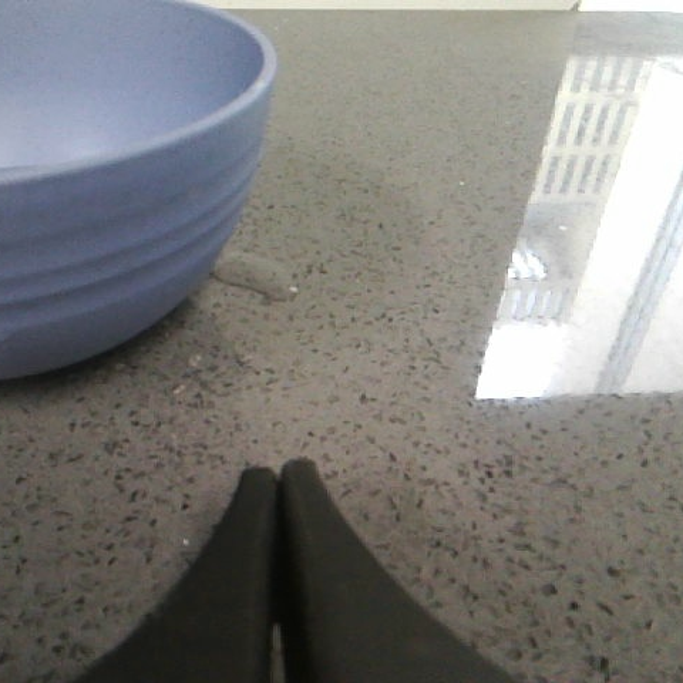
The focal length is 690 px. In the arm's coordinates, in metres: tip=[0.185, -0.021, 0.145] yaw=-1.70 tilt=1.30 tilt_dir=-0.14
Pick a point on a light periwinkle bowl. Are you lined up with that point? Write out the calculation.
Light periwinkle bowl: pixel (0, 226)
Where the gripper would land if lowered straight down: (287, 620)
Error right in the image ≈ -0.049 m
Error up in the image ≈ 0.033 m
Image right, in the arm's axes = (cos(yaw), sin(yaw)) = (cos(-1.70), sin(-1.70)) = (-0.129, -0.992)
Image up, in the arm's axes = (-sin(yaw), cos(yaw)) = (0.992, -0.129)
Move = error right * image right + error up * image up = -0.049 * (-0.129, -0.992) + 0.033 * (0.992, -0.129) = (0.039, 0.044) m
Target = tip + move = (0.185, -0.021) + (0.039, 0.044) = (0.224, 0.023) m
Distance to move = sqrt(0.039^2 + 0.044^2) = 0.059 m
Lined up (within 0.02 m)? 0.059 >= 0.02, so no
